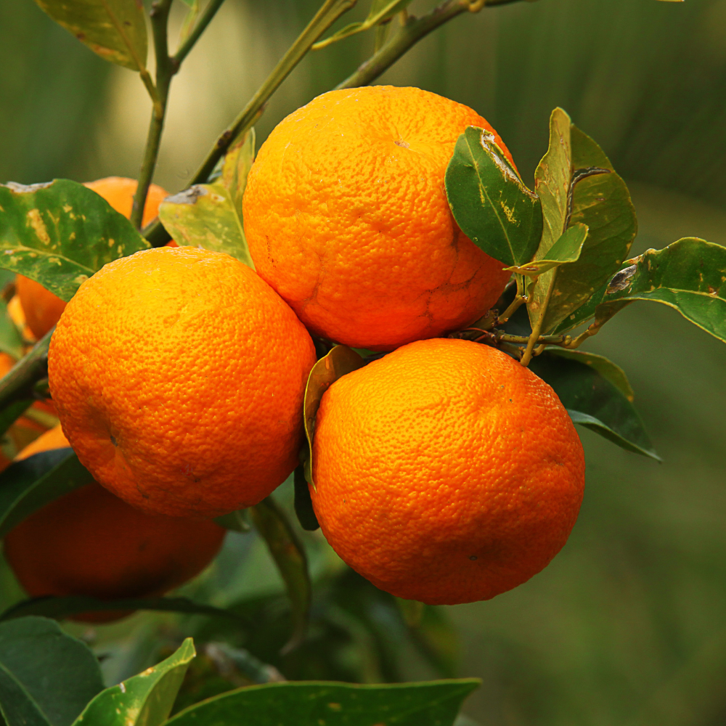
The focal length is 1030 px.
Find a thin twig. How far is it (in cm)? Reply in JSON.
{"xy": [539, 321], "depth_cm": 27.8}
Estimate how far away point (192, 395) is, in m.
0.27
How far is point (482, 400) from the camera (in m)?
0.27
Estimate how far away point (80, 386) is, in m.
0.28
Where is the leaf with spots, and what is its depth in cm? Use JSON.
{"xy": [570, 206], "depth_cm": 27.0}
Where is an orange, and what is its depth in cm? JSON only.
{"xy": [446, 472], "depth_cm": 26.1}
